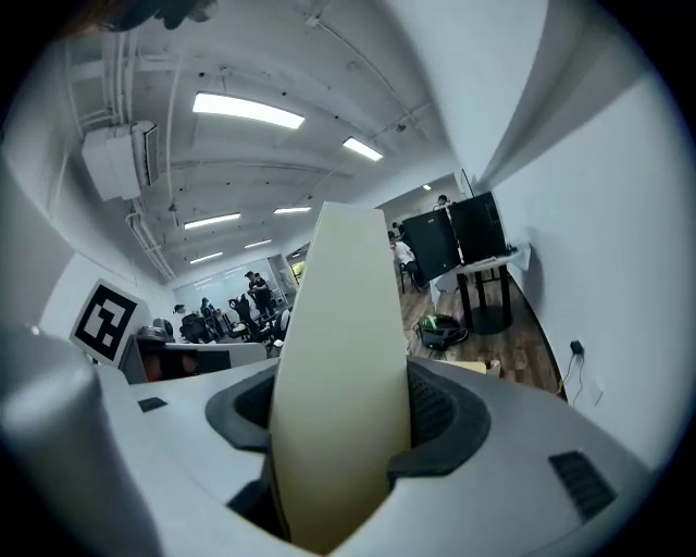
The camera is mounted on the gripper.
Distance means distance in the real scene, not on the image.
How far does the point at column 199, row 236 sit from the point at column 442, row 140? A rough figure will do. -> 302 inches
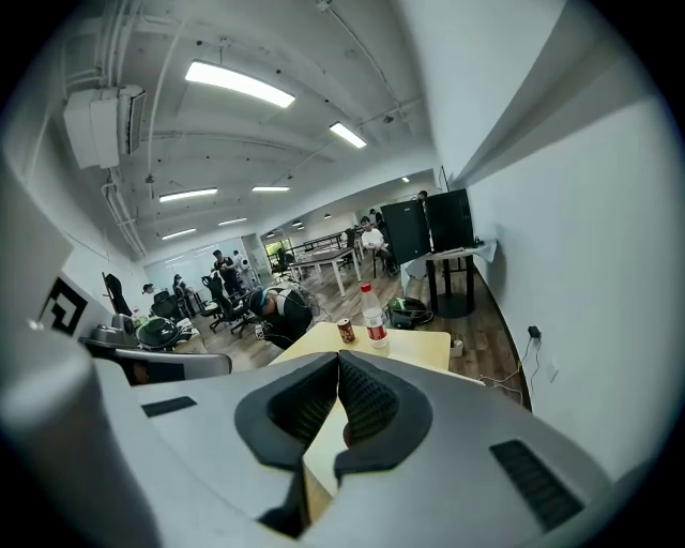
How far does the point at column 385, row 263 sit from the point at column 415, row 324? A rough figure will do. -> 64 inches
